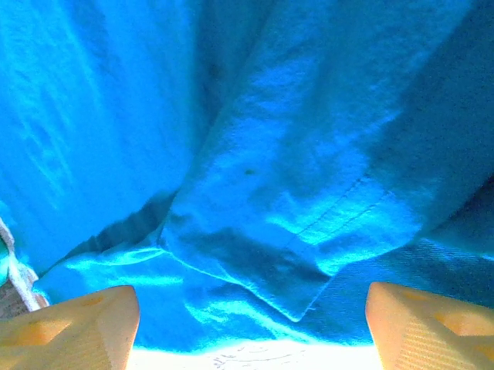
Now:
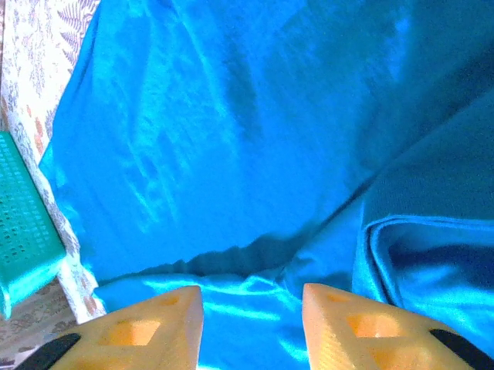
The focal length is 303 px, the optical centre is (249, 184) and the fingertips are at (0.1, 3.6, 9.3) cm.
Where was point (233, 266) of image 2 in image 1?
[135, 232]
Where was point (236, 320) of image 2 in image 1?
[150, 290]
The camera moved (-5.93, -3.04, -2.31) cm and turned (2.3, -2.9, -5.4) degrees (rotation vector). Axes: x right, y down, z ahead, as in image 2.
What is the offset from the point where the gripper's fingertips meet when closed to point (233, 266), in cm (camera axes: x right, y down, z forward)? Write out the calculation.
Match in image 1: (135, 232)
Lens distortion: small
Corrected for the turn = (135, 232) rotated by (-2.3, 2.9, 5.4) degrees = (147, 233)
Shift in x = 147 - 233 = -86 px
Pixels from centre = 147 - 249 = -102 px
Depth = (focal length × move right - pixels from centre × move ahead) / shift = (303 × (-5.93) - (-102) × (-2.31)) / (-86) = (-1796.79 - 235.62) / (-86) = -2032.41 / (-86) = 23.6 cm
Right of the camera = (x - centre x) × depth / focal length = (233 - 249) × 23.6 / 303 = -1.2 cm
Down from the camera = (y - centre y) × depth / focal length = (266 - 184) × 23.6 / 303 = 6.4 cm
From the fingertips = (right, down, depth) - fingertips = (-1.2, 6.4, 23.6) - (0.1, 3.6, 9.3) = (-1.3, 2.8, 14.3) cm
Between the fingers? no
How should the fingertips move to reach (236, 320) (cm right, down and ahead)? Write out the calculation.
Match in image 1: (150, 290)
Lens distortion: small
Corrected for the turn = (150, 290) rotated by (-2.3, 2.9, 5.4) degrees = (155, 293)
Shift in x = 155 - 236 = -81 px
Pixels from centre = 155 - 249 = -94 px
Depth = (focal length × move right - pixels from centre × move ahead) / shift = (303 × (-5.93) - (-94) × (-2.31)) / (-81) = (-1796.79 - 217.14) / (-81) = -2013.93 / (-81) = 24.9 cm
Right of the camera = (x - centre x) × depth / focal length = (236 - 249) × 24.9 / 303 = -1.1 cm
Down from the camera = (y - centre y) × depth / focal length = (320 - 184) × 24.9 / 303 = 11.2 cm
From the fingertips = (right, down, depth) - fingertips = (-1.1, 11.2, 24.9) - (0.1, 3.6, 9.3) = (-1.2, 7.6, 15.6) cm
Between the fingers? no
